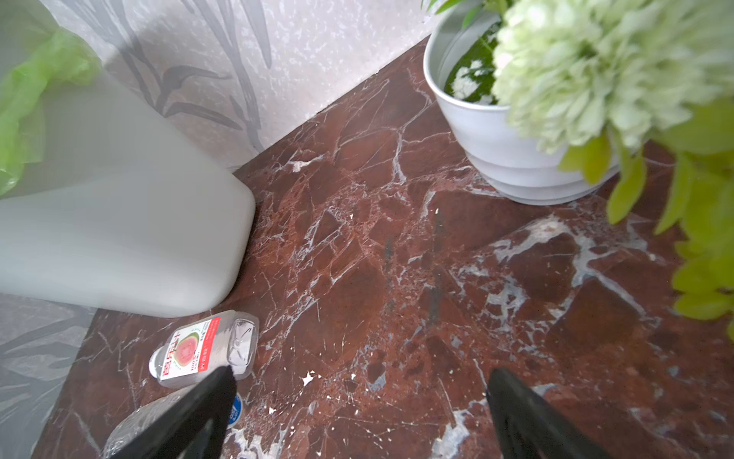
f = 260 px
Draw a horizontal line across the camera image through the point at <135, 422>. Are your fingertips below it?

no

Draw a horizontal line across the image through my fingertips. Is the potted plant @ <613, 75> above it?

yes

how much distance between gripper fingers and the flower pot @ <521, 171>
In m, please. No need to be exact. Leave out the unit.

0.14

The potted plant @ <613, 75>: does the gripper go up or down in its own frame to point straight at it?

up

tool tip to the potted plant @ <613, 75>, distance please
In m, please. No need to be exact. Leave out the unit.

0.11

